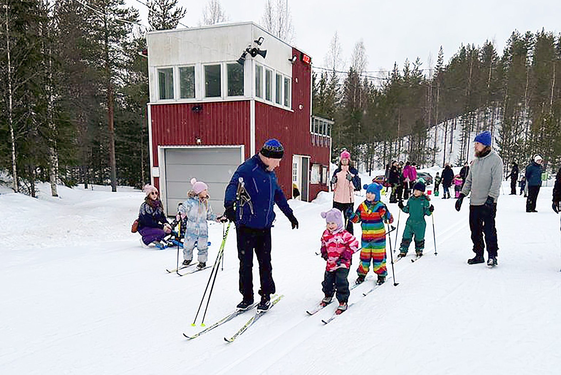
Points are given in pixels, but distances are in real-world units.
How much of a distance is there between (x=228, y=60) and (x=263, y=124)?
2.44 meters

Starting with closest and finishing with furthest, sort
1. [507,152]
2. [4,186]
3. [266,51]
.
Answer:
[266,51] < [4,186] < [507,152]

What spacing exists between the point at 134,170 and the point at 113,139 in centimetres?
687

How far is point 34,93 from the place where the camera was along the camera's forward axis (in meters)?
14.0

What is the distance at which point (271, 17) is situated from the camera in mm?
28219

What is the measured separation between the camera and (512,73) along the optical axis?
44031 mm

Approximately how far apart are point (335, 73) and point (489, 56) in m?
26.9

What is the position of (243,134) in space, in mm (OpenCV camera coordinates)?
(-1244, -1795, 12031)

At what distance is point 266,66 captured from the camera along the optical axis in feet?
42.1

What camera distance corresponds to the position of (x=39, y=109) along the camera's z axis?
1420 cm

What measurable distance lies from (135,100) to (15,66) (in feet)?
38.3

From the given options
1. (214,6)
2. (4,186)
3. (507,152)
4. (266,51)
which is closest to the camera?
(266,51)

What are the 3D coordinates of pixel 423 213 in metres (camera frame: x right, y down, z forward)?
(2.39, 0.43, 5.99)

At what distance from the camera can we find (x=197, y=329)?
3557 millimetres

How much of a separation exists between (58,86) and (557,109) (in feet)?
144

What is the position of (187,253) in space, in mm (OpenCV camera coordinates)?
(-1550, 1093, 5973)

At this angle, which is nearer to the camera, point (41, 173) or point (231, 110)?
point (231, 110)

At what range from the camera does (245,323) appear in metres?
3.66

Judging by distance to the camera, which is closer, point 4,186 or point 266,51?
point 266,51

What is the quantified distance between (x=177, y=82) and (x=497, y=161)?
34.6ft

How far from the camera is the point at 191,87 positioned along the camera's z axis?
1259 centimetres

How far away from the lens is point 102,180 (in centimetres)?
3272

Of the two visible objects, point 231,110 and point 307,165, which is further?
point 307,165
